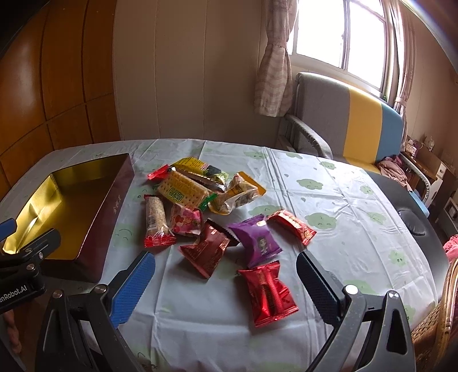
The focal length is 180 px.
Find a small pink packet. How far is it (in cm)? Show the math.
Location: (186, 222)
Endpoints: (183, 235), (189, 209)
Size in the image = sqrt((189 - 183)^2 + (235 - 209)^2) = 27 px
Physical size: about 3.6 cm
Depth = focal length * physical size / size in the image = 180 * 3.6 / 27 = 24.0 cm
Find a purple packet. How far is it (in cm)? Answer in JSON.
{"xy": [252, 231], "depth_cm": 20.9}
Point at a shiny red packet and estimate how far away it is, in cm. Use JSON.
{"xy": [272, 302], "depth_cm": 15.4}
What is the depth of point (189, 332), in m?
0.14
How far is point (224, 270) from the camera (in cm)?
19.9
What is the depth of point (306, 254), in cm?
9.2
